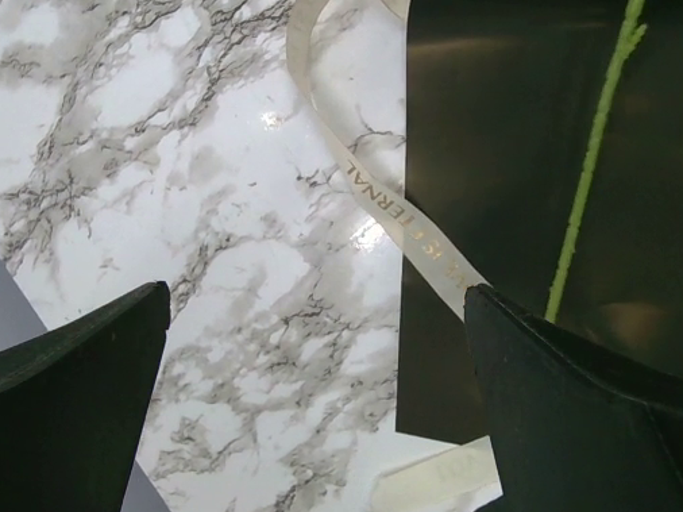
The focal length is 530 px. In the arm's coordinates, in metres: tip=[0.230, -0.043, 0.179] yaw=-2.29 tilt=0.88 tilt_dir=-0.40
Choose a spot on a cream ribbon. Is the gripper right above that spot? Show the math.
Cream ribbon: pixel (460, 470)
Going straight down, the gripper lands at: (430, 245)
Offset right in the image ≈ 0.018 m
Offset up in the image ≈ -0.133 m
Image right, in the arm's axes = (cos(yaw), sin(yaw)) = (cos(-2.29), sin(-2.29)) = (-0.659, -0.752)
Image up, in the arm's axes = (-sin(yaw), cos(yaw)) = (0.752, -0.659)
Move = offset right * image right + offset up * image up = 0.018 * (-0.659, -0.752) + (-0.133) * (0.752, -0.659) = (-0.112, 0.074) m
Target = tip + move = (0.230, -0.043) + (-0.112, 0.074) = (0.118, 0.031) m
Distance to move = sqrt((-0.112)^2 + 0.074^2) = 0.134 m
Lined up (within 0.02 m)? 0.134 >= 0.02, so no
